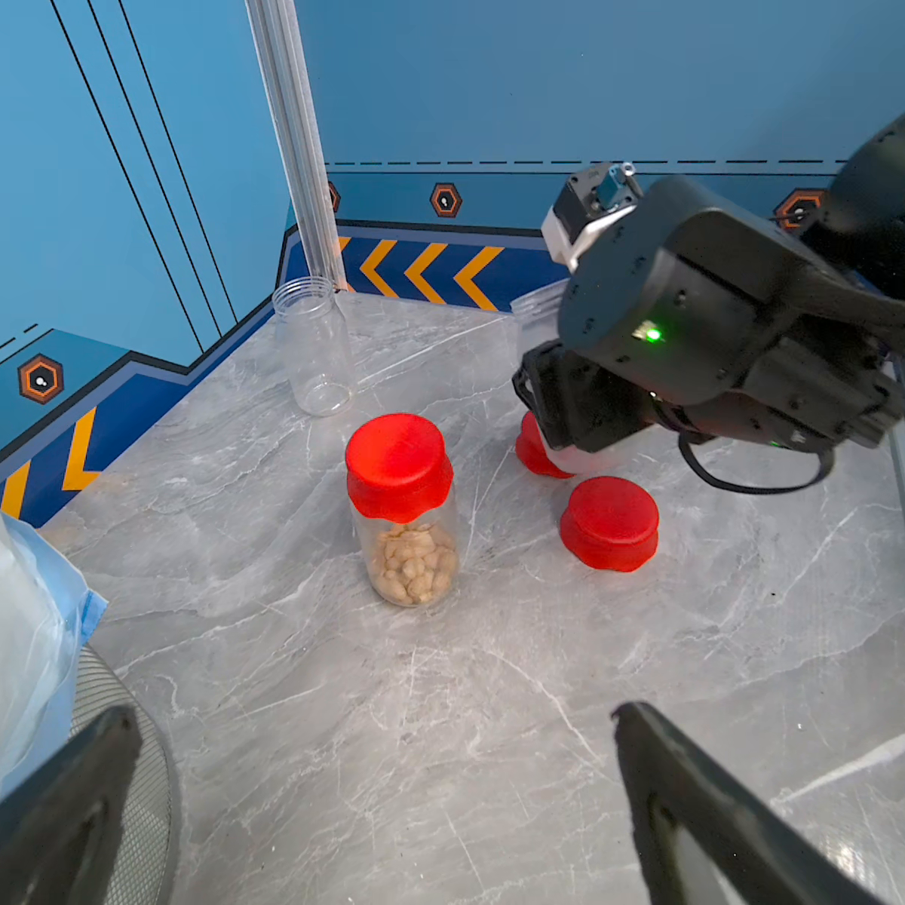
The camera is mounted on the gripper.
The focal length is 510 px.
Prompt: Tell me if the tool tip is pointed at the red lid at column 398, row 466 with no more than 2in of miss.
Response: Nope

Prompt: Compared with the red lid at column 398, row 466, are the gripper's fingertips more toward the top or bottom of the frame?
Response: Bottom

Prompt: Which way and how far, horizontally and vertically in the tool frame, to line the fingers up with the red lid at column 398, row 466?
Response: Right 0.4in / down 2.6in

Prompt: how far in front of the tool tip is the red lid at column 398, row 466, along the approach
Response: ~8.4in

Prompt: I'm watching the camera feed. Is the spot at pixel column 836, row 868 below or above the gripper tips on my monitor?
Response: Below

